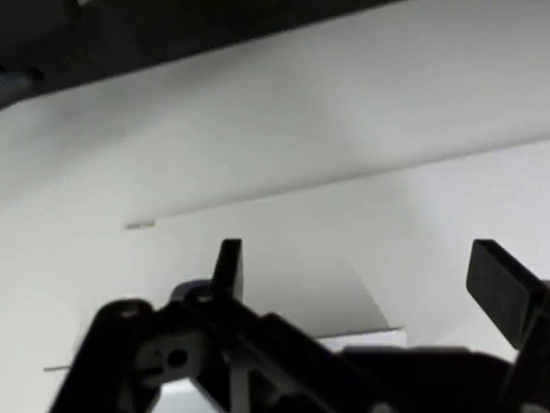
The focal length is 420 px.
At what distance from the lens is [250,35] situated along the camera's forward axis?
0.75 m

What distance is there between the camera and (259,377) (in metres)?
0.09

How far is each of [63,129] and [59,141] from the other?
1.32 inches

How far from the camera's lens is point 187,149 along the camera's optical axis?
0.61 metres

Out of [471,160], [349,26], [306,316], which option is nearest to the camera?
[306,316]

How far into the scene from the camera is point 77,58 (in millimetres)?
826

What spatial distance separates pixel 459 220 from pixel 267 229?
0.666ft

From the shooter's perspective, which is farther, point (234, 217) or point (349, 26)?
point (349, 26)

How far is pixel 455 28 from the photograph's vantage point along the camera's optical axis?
64.3 cm

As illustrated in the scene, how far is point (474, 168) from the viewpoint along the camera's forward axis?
0.47 meters

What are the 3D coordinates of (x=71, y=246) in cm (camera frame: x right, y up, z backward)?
(-26.5, -5.2, -54.7)

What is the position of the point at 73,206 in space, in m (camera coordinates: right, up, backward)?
(-0.286, 0.000, -0.595)

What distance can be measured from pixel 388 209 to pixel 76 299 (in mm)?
369

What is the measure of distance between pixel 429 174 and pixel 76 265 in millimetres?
437

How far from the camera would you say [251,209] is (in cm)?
50.6

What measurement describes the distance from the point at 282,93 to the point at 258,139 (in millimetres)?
104

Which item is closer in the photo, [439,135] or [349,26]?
[439,135]

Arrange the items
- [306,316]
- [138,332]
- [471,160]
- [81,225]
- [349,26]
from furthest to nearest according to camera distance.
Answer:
[349,26]
[81,225]
[471,160]
[306,316]
[138,332]

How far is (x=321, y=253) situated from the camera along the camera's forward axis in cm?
44.1

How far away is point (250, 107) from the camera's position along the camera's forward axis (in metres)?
0.64

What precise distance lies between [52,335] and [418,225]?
0.41 m

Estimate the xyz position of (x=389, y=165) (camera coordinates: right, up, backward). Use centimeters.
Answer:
(13.6, 4.9, -49.9)

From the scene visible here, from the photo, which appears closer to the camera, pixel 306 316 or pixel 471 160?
pixel 306 316
